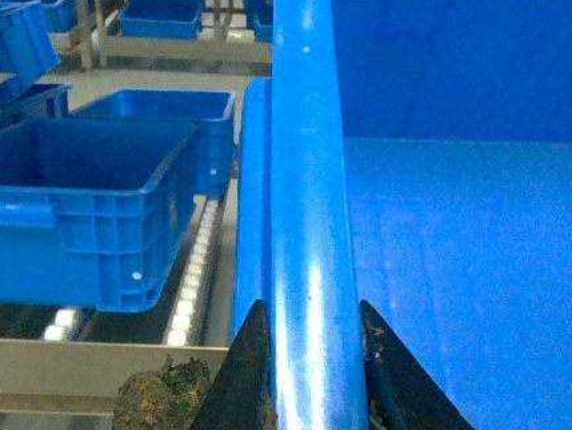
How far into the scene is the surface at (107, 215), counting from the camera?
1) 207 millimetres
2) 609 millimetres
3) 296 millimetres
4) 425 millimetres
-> 2
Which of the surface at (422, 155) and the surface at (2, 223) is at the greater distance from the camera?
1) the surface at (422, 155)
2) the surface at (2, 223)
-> 2
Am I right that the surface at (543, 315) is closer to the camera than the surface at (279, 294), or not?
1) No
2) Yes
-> 1
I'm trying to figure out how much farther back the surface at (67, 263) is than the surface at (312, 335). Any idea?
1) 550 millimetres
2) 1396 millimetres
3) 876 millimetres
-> 1
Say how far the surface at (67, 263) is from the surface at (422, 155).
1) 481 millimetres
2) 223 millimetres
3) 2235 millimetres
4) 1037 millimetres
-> 1
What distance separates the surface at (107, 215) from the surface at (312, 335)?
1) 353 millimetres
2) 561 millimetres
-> 2
